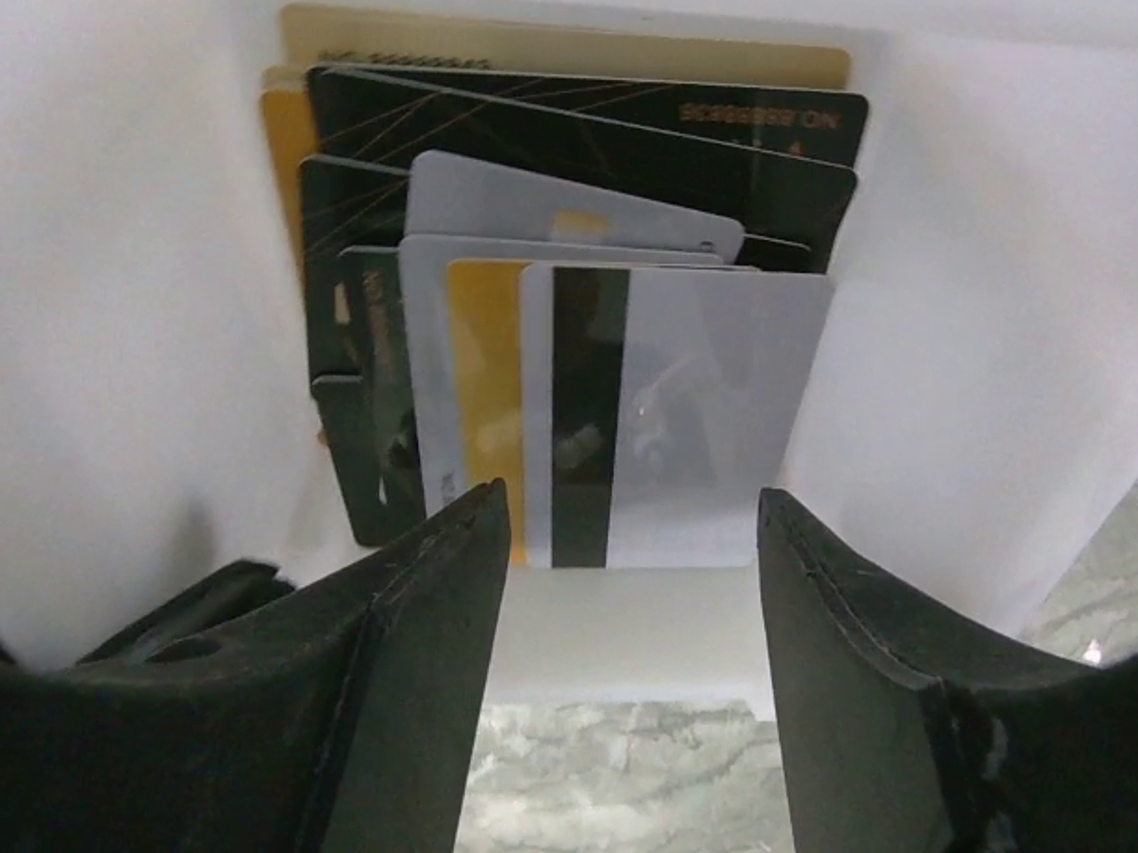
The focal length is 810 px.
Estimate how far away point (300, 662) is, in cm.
6.8
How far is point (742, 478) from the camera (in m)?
0.17
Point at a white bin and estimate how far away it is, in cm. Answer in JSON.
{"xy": [79, 508], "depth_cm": 9.6}
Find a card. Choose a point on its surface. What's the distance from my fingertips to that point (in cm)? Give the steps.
Where the fingertips would meet: at (628, 505), depth ≈ 14.9 cm
Card: at (780, 192), depth ≈ 13.6 cm
Ahead = object depth − fingertip depth = 13.6 − 14.9 = -1.3 cm
Right of the fingertips ≈ 2.6 cm
Down from the fingertips ≈ -5.4 cm
Straight-line distance = √(ahead² + right² + down²) = √((-1.3)² + 2.6² + (-5.4)²) = 6.1 cm
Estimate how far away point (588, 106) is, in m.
0.13
